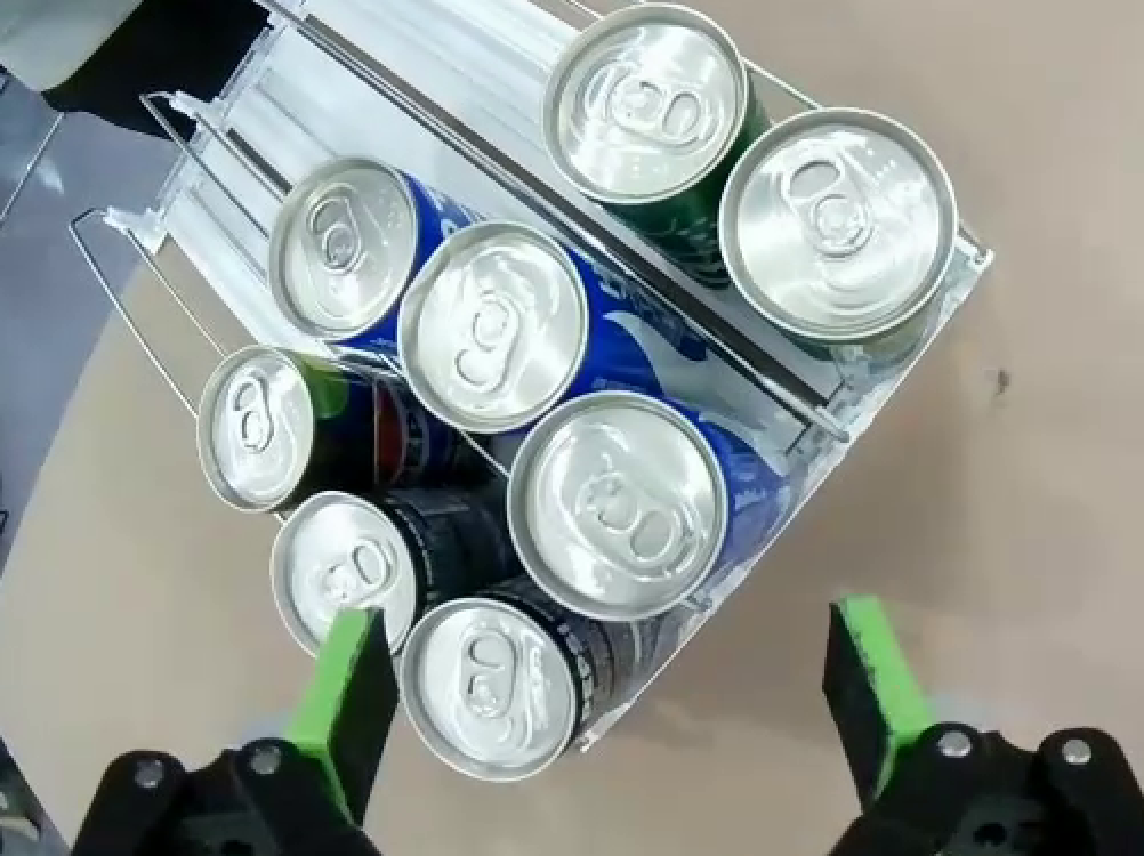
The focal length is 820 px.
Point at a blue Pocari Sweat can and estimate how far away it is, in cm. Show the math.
Position in the image: (635, 498)
Endpoints: (545, 591), (713, 423)
Size in pixels = √((713 − 545)² + (591 − 423)²) = 238 px
Physical size ≈ 5.4 cm
Depth = focal length × physical size ÷ size in pixels = 820 × 5.4 ÷ 238 = 18.6 cm
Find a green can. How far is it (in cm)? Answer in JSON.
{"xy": [649, 110], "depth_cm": 18.8}
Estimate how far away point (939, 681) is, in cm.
28.2
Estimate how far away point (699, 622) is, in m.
0.295
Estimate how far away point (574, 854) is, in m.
0.322
